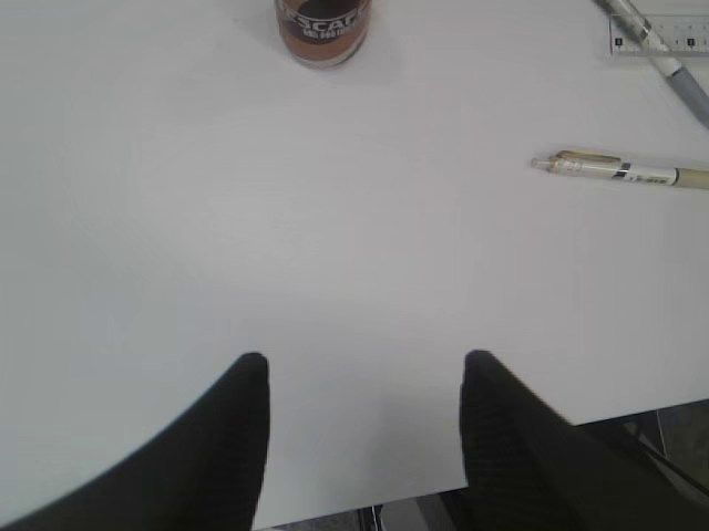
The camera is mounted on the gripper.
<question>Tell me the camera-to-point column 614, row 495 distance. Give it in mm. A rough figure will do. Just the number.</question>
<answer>68</answer>
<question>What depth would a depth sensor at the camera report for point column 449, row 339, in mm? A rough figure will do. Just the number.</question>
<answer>357</answer>
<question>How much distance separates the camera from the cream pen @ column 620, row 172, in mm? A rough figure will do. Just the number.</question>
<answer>362</answer>
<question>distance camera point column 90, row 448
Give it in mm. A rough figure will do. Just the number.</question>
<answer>342</answer>
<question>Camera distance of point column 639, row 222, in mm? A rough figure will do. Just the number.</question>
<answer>369</answer>
